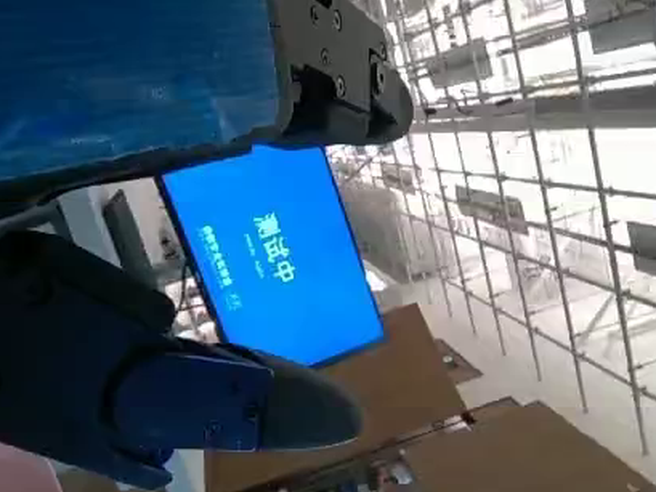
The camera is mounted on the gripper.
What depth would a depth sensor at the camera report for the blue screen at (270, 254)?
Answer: Approximately 1.29m.
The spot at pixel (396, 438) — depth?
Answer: Approximately 3.48m.
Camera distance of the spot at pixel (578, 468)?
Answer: Approximately 2.68m.
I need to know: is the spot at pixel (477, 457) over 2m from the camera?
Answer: Yes.
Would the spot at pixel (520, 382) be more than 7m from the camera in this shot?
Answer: No.
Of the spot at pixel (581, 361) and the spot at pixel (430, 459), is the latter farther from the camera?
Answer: No.
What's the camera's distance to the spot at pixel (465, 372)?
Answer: Approximately 4.57m.
